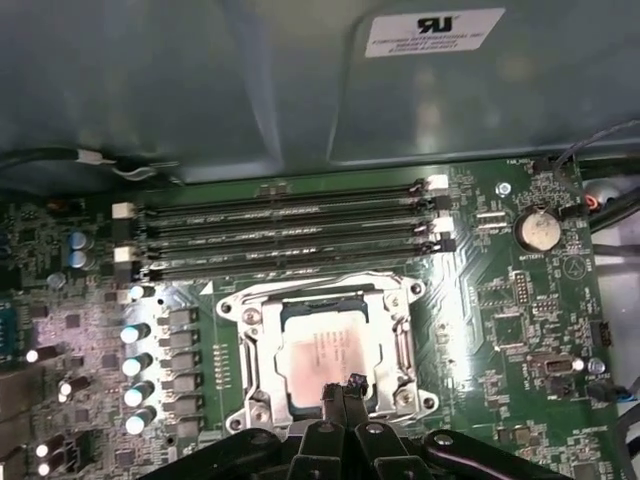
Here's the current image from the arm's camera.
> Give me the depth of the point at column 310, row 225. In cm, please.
Close to 19.9 centimeters.
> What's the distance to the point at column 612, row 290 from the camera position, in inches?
It's roughly 8.6 inches from the lens.
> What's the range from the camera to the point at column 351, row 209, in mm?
I'd say 200 millimeters.
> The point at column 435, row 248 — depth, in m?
I'd say 0.192 meters.
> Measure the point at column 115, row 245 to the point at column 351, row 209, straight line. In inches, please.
Close to 4.5 inches.
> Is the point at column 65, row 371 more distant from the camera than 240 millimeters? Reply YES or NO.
NO
